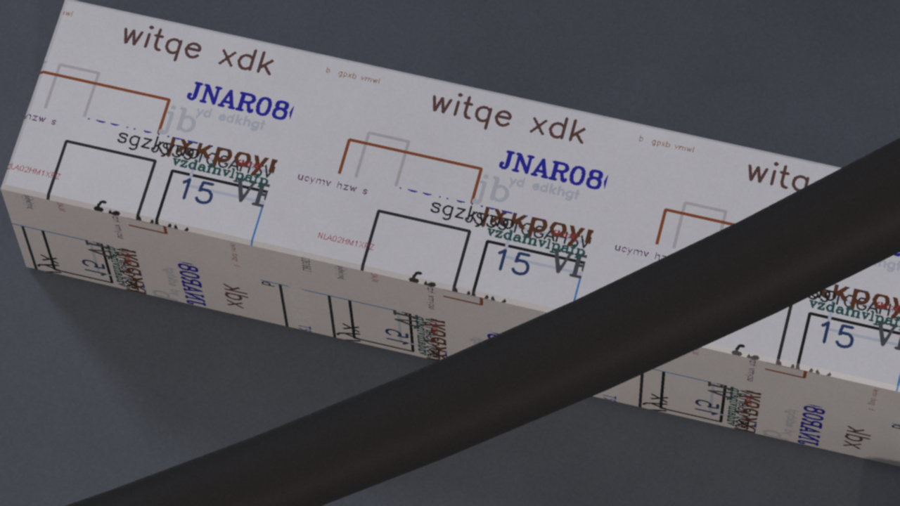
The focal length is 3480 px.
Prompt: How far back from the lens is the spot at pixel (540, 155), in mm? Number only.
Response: 670

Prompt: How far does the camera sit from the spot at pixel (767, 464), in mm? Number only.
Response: 684

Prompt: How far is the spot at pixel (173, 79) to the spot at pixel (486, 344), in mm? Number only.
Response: 277

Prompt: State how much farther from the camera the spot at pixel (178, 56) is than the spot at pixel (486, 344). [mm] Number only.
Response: 269

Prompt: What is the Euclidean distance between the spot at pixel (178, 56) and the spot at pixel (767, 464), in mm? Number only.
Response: 140

